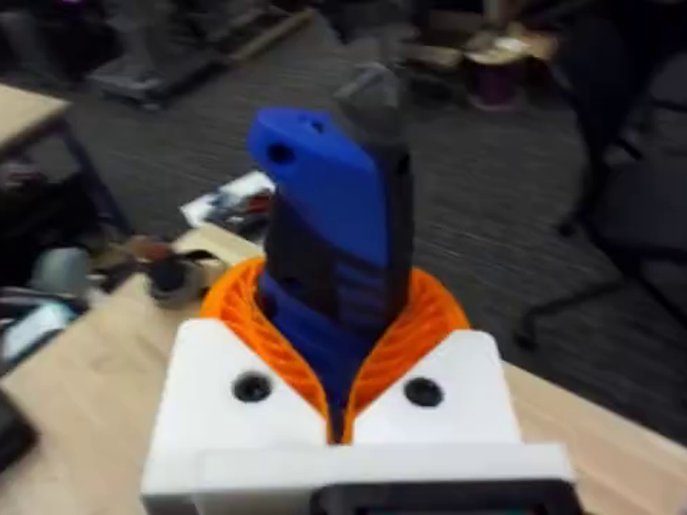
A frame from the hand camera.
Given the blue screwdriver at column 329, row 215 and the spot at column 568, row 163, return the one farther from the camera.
the spot at column 568, row 163
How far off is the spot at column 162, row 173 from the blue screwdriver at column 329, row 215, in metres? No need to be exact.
3.33 m
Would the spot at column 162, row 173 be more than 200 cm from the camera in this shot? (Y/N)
Y
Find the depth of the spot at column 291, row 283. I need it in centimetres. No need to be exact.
17 cm
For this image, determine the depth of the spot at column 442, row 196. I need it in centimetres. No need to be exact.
262 cm
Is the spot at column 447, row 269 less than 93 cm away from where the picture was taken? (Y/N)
N
